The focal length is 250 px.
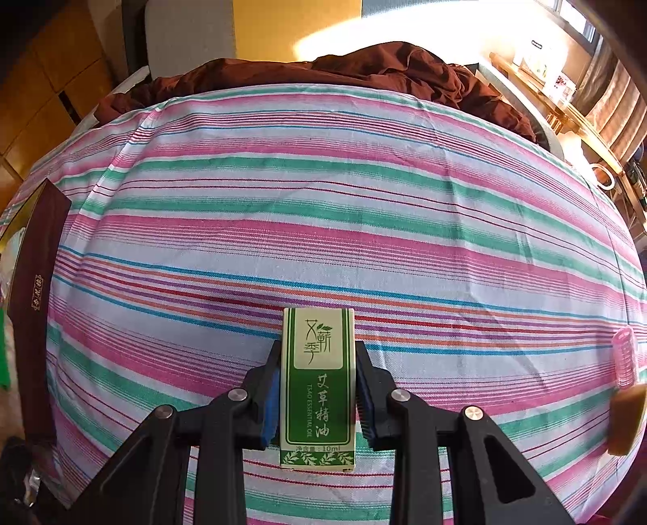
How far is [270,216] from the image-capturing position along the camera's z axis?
15.6 centimetres

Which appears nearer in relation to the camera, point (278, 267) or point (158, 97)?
point (278, 267)

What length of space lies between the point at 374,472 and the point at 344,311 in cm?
9.0

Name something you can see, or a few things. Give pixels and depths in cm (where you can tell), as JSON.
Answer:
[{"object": "tan block", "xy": [627, 420]}, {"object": "gold-lined box", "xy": [37, 283]}, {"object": "pink hair roller", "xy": [625, 358]}, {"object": "sheet", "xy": [324, 202], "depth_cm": 16.1}]

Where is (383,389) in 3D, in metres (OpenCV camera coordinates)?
(0.025, 0.041, 0.086)

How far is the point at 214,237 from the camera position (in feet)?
0.494

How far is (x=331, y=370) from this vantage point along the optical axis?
0.321ft

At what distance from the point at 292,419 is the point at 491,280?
0.152 meters

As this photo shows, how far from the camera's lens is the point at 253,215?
0.157 m

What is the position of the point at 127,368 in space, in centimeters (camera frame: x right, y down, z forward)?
(-12.2, 5.6, 11.7)

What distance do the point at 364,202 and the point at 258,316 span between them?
0.101m

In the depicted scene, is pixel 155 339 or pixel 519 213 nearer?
pixel 155 339

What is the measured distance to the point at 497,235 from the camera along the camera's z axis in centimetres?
15.5

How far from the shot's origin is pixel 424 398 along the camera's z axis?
0.116 meters

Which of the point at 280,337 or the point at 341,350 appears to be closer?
the point at 341,350

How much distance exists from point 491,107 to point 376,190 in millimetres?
414

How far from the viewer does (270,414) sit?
0.257 feet

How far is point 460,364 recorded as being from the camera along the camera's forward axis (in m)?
0.122
